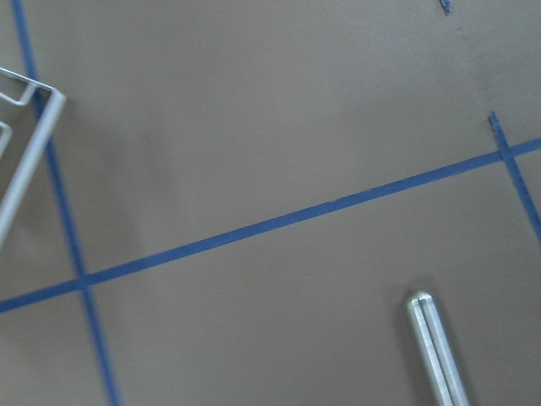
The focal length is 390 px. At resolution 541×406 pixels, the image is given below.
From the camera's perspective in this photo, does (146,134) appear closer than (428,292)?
No

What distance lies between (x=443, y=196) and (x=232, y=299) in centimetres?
20.7

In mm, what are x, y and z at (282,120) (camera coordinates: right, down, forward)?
(11, -78, 363)

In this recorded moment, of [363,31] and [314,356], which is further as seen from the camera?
[363,31]

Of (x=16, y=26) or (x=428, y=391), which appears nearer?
(x=428, y=391)

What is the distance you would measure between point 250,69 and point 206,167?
0.102 metres

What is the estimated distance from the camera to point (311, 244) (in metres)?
0.345

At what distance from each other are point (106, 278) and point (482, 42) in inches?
16.08

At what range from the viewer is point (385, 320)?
1.094ft

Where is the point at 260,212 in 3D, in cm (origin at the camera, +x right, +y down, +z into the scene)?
(-0.9, 0.7, 35.0)

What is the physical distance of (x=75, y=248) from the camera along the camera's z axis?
34.8 centimetres

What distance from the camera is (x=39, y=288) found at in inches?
13.49

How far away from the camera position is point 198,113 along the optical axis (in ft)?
1.197

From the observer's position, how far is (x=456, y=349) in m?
0.327

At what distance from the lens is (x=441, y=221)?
0.346m

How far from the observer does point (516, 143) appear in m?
0.357

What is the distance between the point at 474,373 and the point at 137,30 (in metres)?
0.430

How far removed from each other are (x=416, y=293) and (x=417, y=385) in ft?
0.245

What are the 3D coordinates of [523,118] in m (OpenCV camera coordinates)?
(0.232, -0.080, 0.360)

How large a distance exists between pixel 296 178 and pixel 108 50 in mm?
218

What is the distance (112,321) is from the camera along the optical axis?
337 mm
